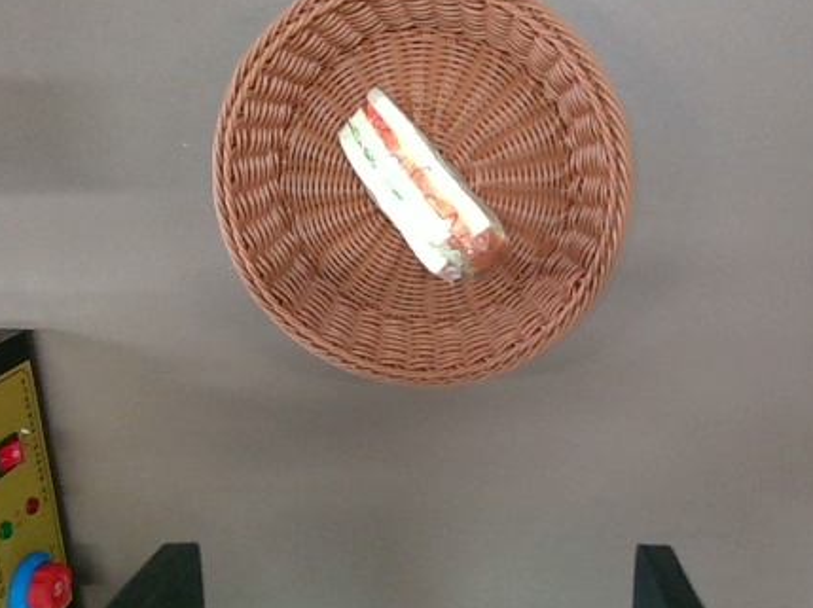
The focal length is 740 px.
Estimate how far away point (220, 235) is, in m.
0.577
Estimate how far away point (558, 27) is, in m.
0.479
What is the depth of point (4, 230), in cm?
57.6
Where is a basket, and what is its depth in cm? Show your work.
Pixel: (514, 101)
Edges: (215, 174), (630, 174)
Size in pixels = 630 - 215 = 415 px
Real size ≈ 28.8 cm
Depth = focal length × real size / size in pixels = 740 × 28.8 / 415 = 51.4 cm
